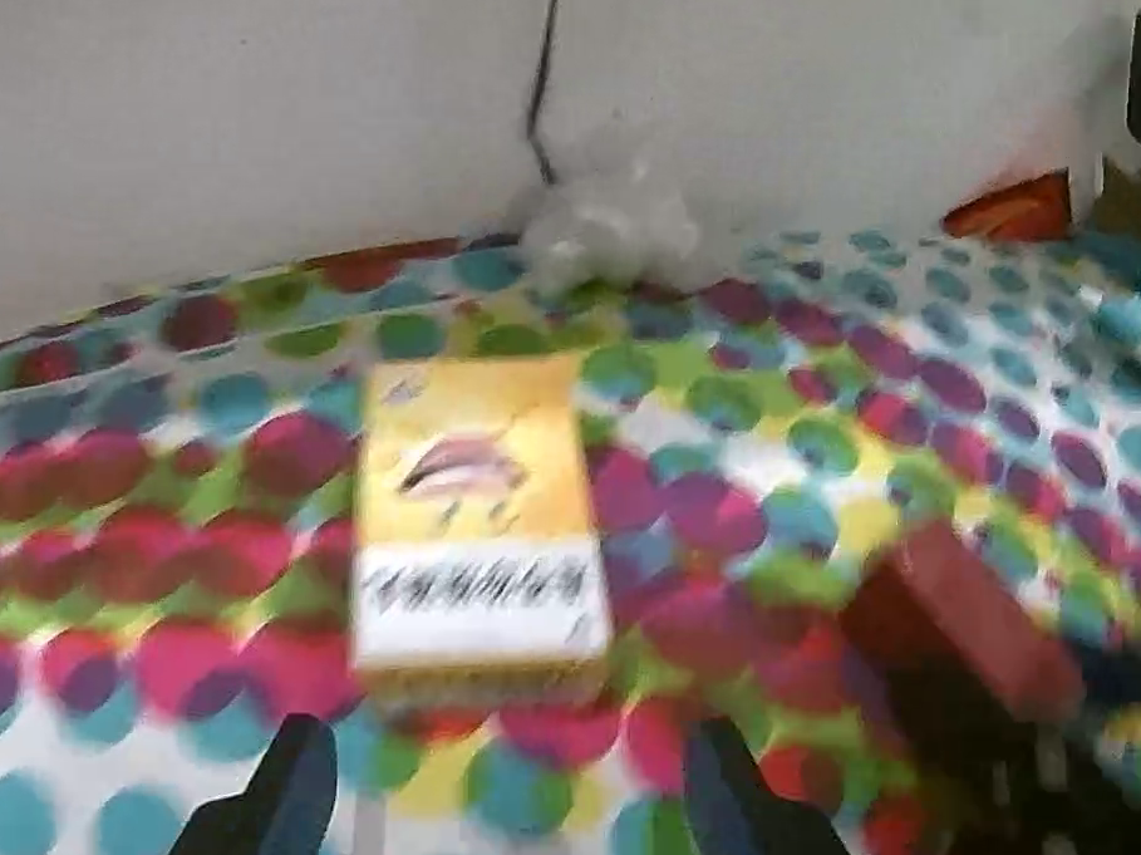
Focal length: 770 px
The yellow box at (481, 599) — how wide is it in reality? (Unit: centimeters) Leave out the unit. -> 5.1
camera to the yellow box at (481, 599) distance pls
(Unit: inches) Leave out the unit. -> 6.1
